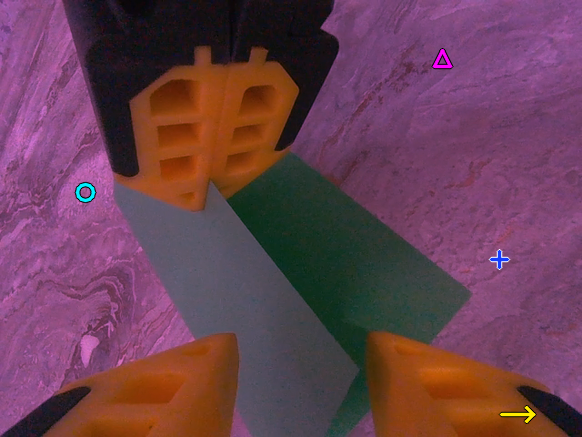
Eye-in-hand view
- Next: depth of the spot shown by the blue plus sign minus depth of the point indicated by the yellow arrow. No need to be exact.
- approx. 53mm
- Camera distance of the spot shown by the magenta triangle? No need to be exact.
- approx. 129mm
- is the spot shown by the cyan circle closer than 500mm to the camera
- yes
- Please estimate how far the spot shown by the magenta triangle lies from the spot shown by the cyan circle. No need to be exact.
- approx. 249mm
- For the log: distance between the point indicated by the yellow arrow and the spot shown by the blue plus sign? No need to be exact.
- approx. 62mm
